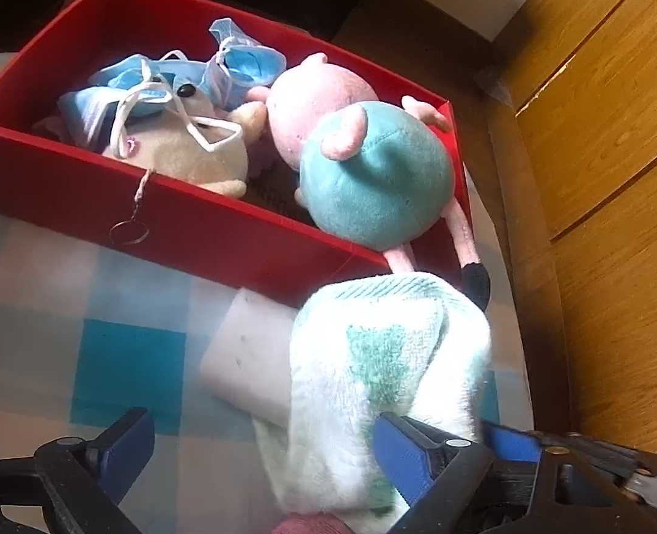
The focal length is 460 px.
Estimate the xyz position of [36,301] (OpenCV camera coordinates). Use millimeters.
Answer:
(-148, 15, 199)

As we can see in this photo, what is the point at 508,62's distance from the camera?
1.115 metres

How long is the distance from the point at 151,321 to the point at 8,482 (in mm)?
164

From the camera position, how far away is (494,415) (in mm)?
300

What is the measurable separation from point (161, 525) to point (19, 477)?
13.6 centimetres

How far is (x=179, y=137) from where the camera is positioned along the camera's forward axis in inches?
8.19

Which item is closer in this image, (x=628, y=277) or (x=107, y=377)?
(x=107, y=377)

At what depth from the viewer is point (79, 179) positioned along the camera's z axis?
7.33 inches

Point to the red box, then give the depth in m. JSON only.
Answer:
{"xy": [207, 232], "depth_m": 0.214}

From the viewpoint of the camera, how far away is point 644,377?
47.0 cm

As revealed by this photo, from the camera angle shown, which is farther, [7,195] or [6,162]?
[7,195]

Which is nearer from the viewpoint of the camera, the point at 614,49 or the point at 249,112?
the point at 249,112

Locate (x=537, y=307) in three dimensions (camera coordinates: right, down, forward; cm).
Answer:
(36.3, 6.1, 73.1)

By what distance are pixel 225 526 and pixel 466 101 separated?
47.57 inches

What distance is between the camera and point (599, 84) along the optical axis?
0.733m

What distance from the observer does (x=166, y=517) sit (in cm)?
18.0

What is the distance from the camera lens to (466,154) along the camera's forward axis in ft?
3.267

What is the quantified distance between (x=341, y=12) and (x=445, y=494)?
103.2cm
